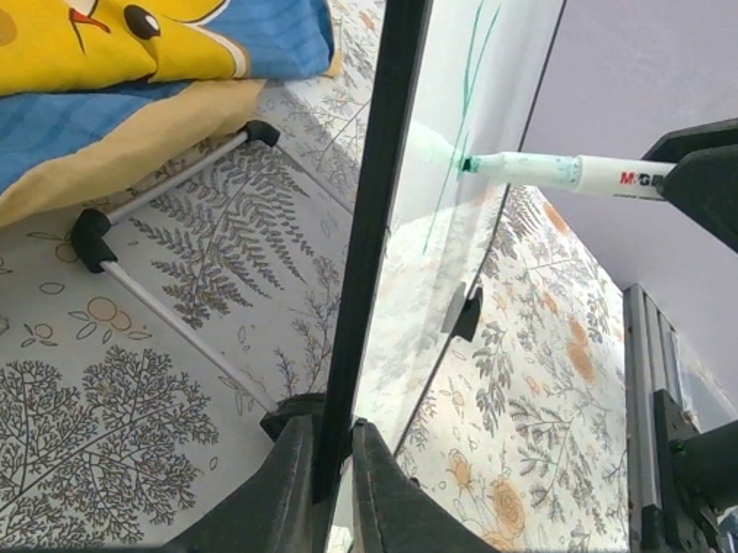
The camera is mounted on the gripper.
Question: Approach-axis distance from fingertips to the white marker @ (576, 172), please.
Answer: 6 cm

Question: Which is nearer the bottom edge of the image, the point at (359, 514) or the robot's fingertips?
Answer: the point at (359, 514)

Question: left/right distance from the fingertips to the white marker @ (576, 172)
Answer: 6 cm to the right

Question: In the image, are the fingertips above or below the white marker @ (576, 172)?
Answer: below

